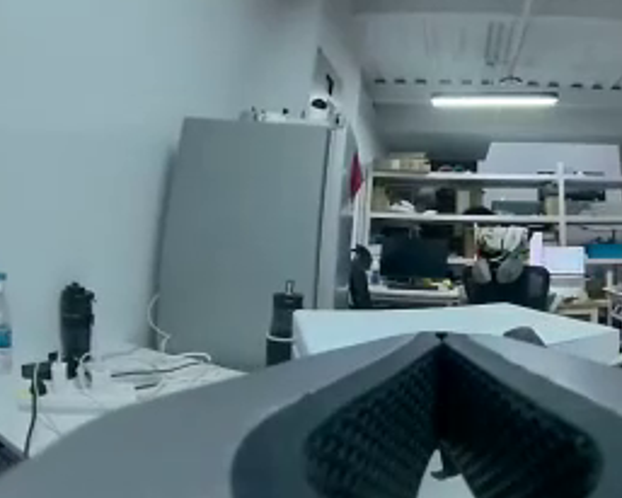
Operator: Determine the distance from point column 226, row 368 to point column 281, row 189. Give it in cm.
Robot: ~55.4 cm
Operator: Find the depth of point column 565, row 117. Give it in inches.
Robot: I'd say 124.8 in.
